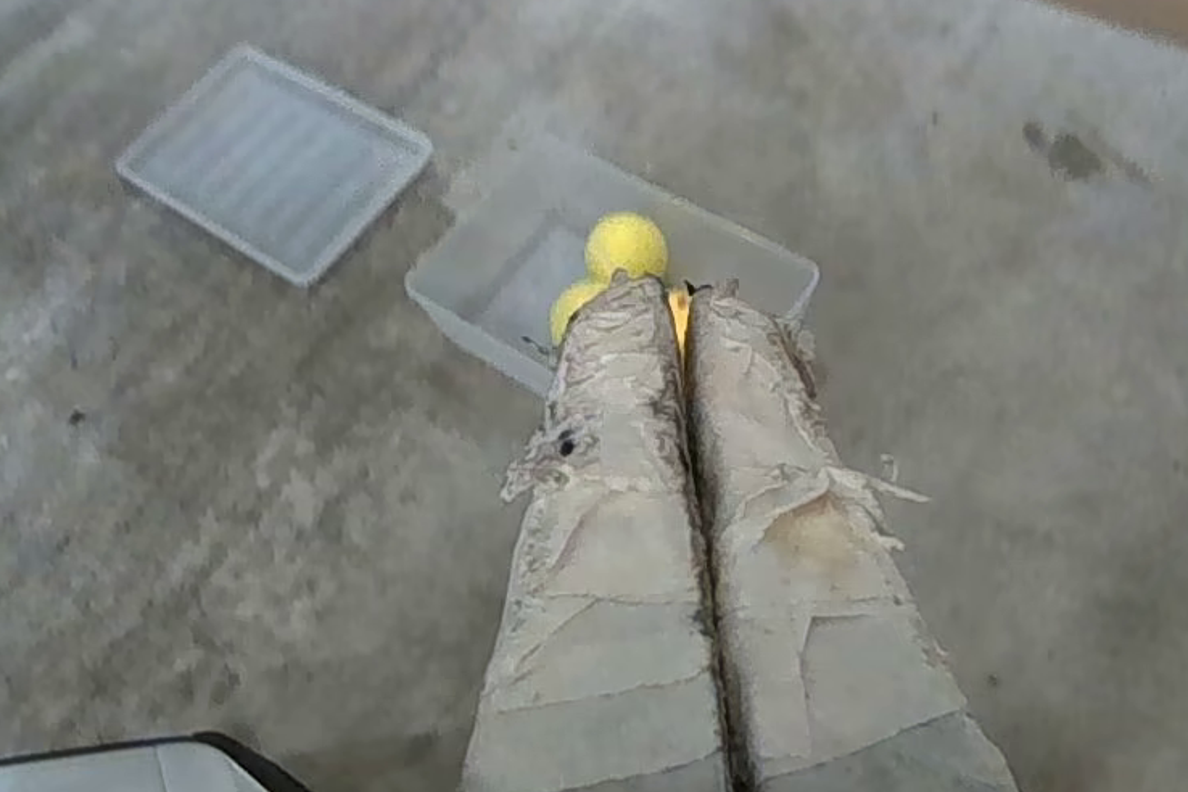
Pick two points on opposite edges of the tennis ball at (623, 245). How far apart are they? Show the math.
Real span ≈ 6.2 cm
Endpoints: (587, 247), (666, 243)
Span in pixels = √((666 - 587)² + (247 - 243)²) = 79 px
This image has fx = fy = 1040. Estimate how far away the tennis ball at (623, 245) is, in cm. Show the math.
Depth = focal length · real span / span in pixels = 1040 · 6.2 / 79 = 81.6 cm
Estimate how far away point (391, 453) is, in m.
0.822
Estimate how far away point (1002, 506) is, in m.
0.731
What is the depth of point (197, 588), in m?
0.790
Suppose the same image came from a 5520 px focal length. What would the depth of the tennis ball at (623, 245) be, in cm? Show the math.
Depth = focal length · real span / span in pixels = 5520 · 6.2 / 79 = 433.2 cm
